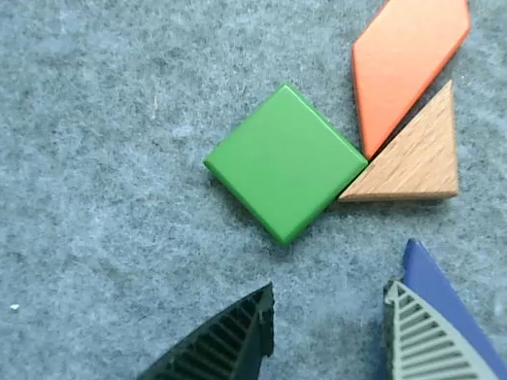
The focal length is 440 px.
What distance is the green square from the camera at?
Answer: 5.0 inches.
Depth to the orange parallelogram located at (402, 51), please.
Answer: 5.1 inches.
Quick one: is the green square under 0.87 inches wide?
Answer: No.
What's the 3D distance the green square located at (284, 162) to the tan triangle located at (415, 167)?
Answer: 1.5 inches.
